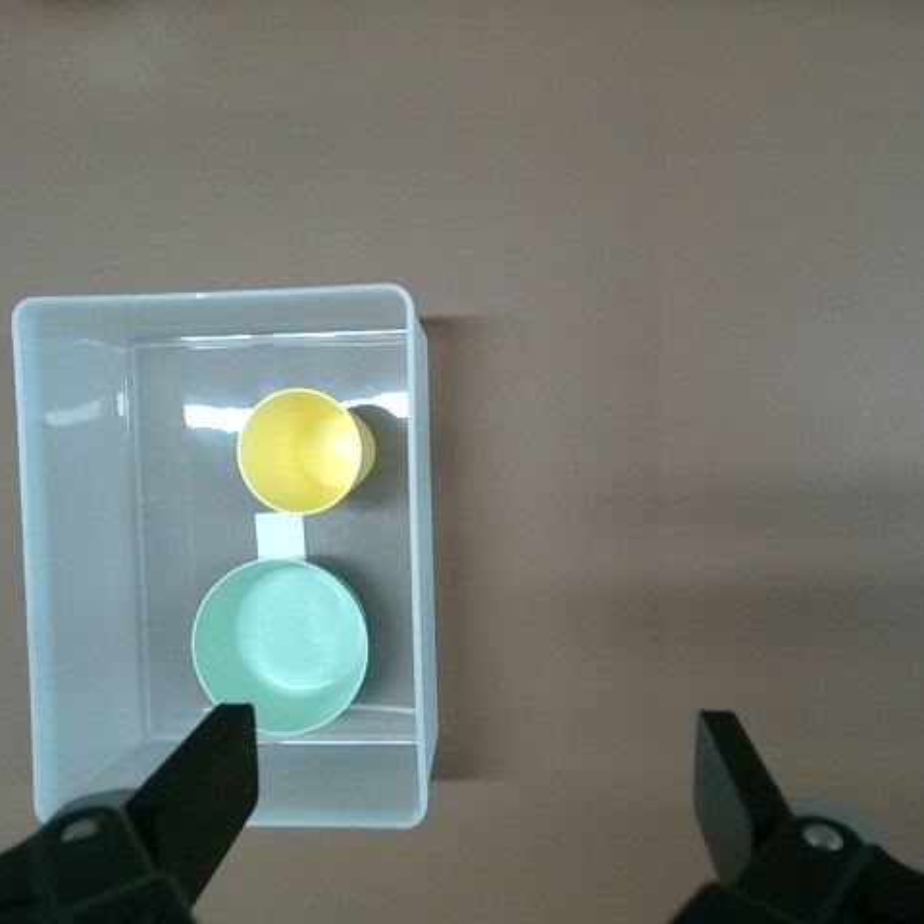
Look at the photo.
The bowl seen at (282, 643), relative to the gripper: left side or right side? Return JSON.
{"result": "left"}
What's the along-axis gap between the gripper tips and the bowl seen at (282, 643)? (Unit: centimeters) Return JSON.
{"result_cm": 37.1}
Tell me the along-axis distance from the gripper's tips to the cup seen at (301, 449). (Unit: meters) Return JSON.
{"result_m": 0.368}
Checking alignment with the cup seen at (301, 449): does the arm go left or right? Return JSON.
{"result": "left"}
